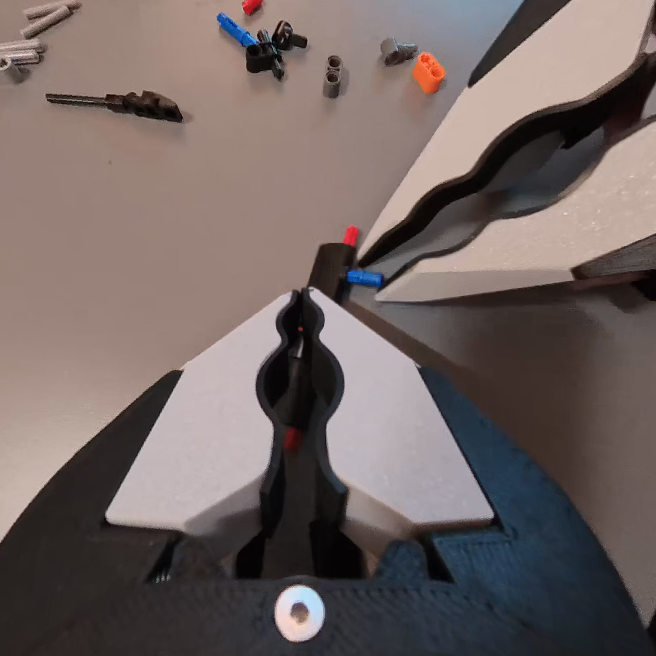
* **the point at (x=614, y=374) observed depth:** 162 mm
* **the point at (x=47, y=159) behind the point at (x=256, y=419) (depth):** 82 mm
* **range to the point at (x=68, y=75):** 173 mm
